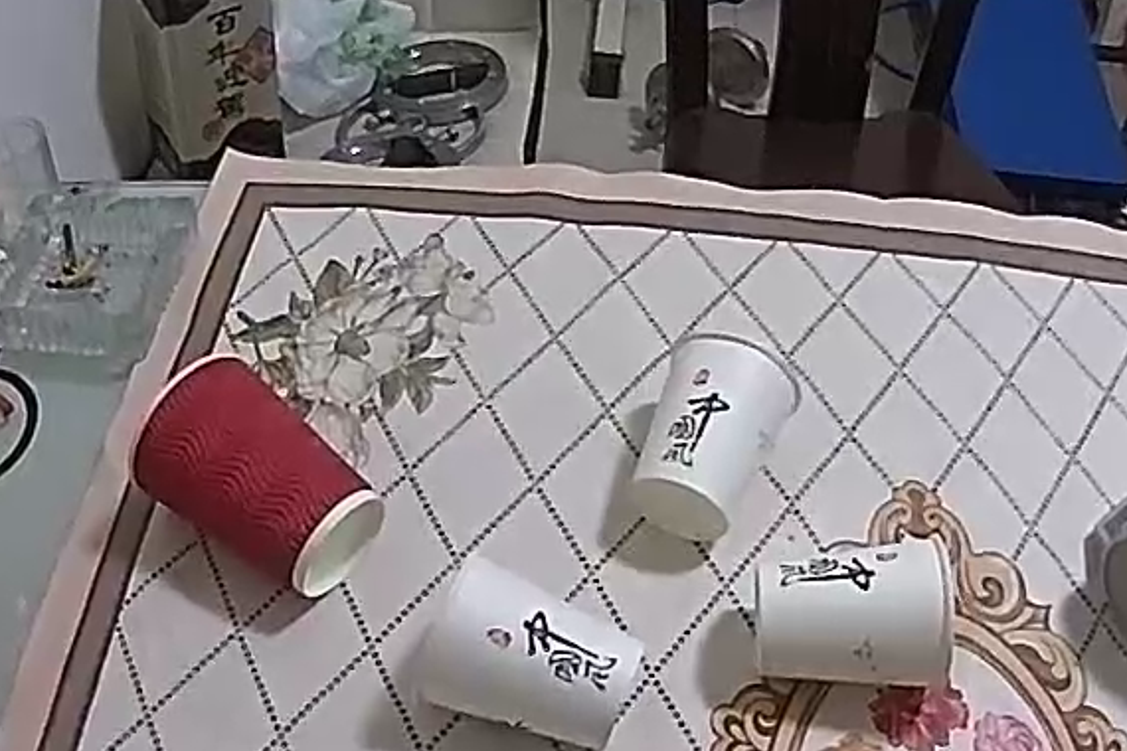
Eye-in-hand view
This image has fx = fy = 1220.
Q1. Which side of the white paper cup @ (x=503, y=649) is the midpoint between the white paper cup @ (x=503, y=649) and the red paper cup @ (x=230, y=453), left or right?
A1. left

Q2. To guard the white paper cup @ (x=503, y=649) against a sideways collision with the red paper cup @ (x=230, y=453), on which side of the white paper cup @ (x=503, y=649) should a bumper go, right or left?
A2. left

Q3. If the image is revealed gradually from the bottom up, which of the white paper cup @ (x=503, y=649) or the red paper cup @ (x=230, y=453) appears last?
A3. the red paper cup

